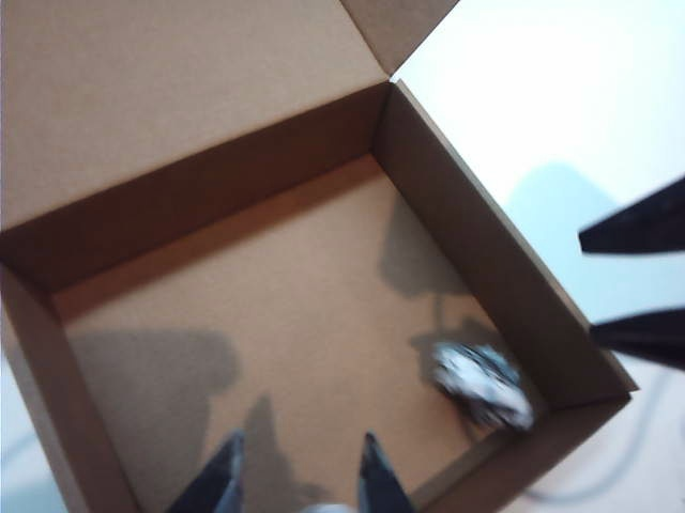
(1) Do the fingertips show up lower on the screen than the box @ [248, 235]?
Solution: yes
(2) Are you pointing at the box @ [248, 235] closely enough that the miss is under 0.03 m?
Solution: no
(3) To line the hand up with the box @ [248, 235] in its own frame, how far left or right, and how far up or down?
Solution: 0.050 m to the left, 0.041 m down
